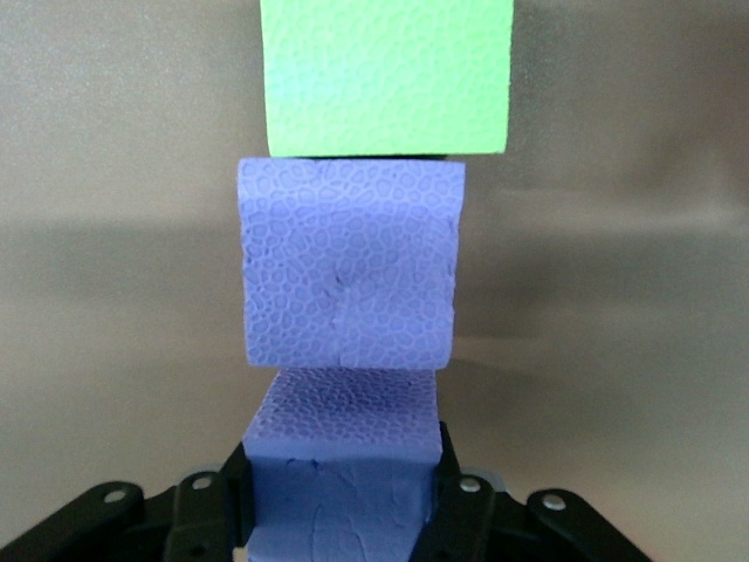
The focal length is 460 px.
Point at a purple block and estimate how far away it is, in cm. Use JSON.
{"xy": [349, 240], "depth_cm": 12.1}
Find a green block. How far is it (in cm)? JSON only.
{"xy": [370, 76], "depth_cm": 11.0}
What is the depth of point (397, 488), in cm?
12.2
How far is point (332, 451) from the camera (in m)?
0.121
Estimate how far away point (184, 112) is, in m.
0.165
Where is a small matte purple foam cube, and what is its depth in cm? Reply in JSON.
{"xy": [342, 441], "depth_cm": 12.1}
